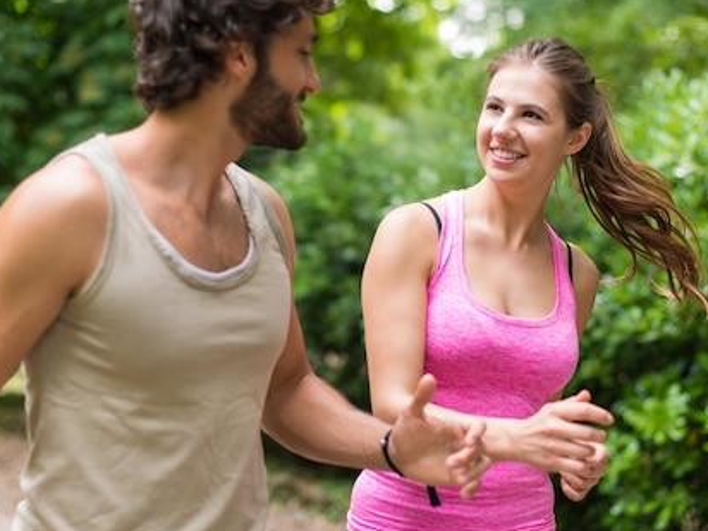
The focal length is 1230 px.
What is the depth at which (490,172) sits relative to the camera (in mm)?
3012

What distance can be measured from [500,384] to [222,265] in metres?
0.99

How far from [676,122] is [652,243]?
2.42m

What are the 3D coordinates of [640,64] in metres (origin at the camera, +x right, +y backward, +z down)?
(2.63, -11.20, -1.84)

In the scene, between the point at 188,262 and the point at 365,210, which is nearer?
the point at 188,262

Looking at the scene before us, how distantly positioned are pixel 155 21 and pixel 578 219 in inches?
174

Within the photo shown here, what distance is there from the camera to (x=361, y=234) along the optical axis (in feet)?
24.3

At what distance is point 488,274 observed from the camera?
295 cm

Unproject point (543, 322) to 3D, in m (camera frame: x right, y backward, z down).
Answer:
(0.45, -2.93, 0.14)

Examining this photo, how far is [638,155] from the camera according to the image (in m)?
5.86

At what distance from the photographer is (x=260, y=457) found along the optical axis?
7.43ft

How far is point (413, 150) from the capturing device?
26.3ft

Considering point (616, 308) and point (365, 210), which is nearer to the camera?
point (616, 308)

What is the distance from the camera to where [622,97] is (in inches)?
414

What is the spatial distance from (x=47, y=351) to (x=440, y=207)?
1.26 m

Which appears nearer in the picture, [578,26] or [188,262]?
[188,262]

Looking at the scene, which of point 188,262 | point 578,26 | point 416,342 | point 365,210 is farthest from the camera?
point 578,26

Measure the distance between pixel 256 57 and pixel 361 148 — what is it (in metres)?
5.73

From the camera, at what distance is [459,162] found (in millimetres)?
7110

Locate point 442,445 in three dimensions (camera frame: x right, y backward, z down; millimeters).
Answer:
(167, -2322, 339)

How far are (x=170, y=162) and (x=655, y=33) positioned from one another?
9753 mm

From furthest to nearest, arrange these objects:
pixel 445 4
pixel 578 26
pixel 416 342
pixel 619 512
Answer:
1. pixel 445 4
2. pixel 578 26
3. pixel 619 512
4. pixel 416 342

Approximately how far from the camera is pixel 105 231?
6.39ft
